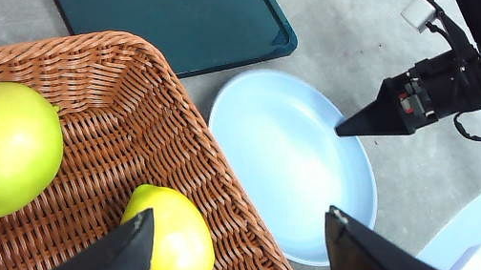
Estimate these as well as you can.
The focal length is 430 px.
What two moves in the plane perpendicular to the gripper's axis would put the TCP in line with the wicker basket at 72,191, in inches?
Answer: You'd move 4.8 in left and 3.0 in down.
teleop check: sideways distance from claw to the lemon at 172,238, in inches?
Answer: I'd say 1.7 in left.
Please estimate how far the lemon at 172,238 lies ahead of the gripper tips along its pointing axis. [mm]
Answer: Something like 121 mm.
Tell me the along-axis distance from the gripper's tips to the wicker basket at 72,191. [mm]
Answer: The wicker basket at 72,191: 166 mm.
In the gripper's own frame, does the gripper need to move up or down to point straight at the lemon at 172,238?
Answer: Move the gripper down.
